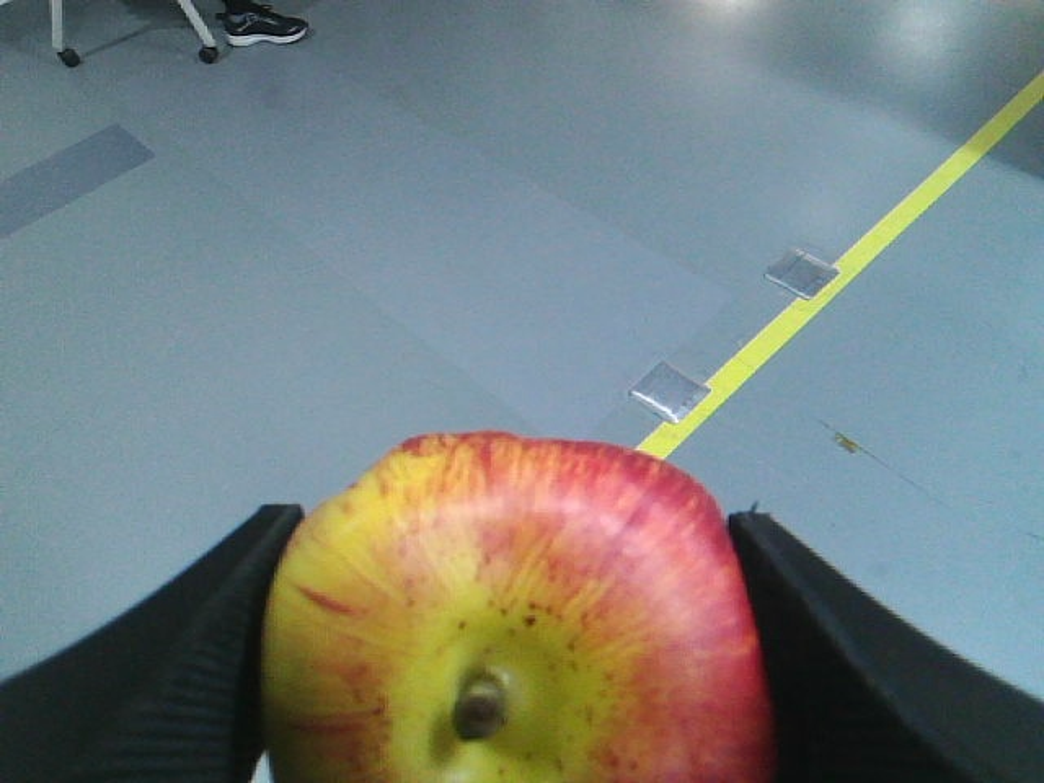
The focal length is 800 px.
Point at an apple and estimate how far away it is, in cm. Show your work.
Location: (509, 607)
Endpoints: (268, 607), (749, 607)
Size in pixels = 749 - 268 = 481 px
Actual size ~ 6.0 cm
Distance = focal length * actual size / size in pixels = 800 * 6.0 / 481 = 10.0 cm
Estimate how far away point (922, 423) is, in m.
1.46
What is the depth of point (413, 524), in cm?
10.2
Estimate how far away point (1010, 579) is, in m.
1.26
